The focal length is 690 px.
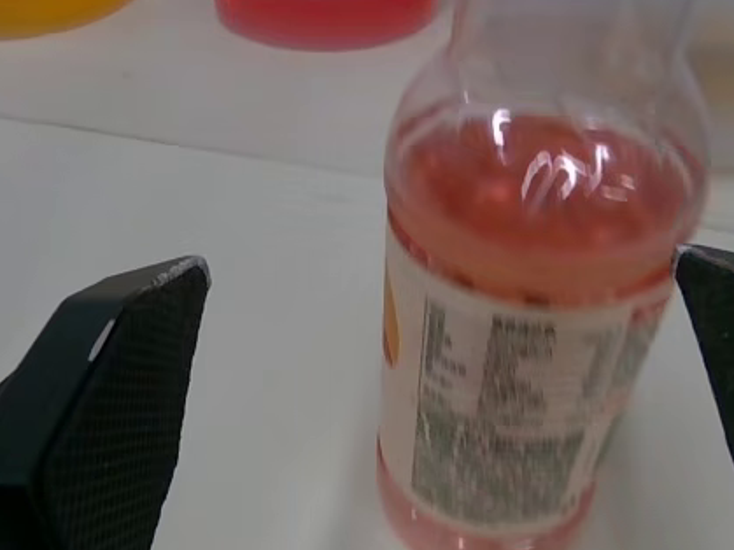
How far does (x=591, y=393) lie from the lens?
0.133m

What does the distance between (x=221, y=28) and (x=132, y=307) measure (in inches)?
17.52

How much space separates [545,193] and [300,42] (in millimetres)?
349

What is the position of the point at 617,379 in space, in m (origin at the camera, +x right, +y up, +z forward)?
(0.049, -0.020, 0.135)

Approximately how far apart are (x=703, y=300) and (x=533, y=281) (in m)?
0.030

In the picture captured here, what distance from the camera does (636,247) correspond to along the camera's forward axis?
0.114m

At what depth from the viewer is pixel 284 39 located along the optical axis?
0.428 meters

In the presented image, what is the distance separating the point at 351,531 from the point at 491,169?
127 mm

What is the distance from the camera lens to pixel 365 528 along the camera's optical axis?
0.668ft

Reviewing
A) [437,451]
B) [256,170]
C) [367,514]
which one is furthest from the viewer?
[256,170]

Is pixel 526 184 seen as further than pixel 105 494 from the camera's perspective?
Yes

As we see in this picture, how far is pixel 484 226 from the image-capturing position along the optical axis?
121mm

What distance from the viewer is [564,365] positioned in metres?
0.128

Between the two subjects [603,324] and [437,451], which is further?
[437,451]

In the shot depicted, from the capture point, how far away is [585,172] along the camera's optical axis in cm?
11.5

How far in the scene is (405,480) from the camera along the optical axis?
6.72 inches

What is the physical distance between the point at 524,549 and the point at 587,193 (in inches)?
3.99

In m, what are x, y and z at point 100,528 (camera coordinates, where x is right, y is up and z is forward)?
(-0.025, -0.024, 0.067)

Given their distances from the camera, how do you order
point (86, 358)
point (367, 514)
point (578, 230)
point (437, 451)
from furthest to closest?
point (367, 514)
point (437, 451)
point (578, 230)
point (86, 358)

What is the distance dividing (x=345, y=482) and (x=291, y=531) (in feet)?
0.071

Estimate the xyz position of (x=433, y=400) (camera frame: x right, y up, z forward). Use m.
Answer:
(0.014, -0.026, 0.147)

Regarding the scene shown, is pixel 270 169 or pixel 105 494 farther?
pixel 270 169

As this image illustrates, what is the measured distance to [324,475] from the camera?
21.5 cm
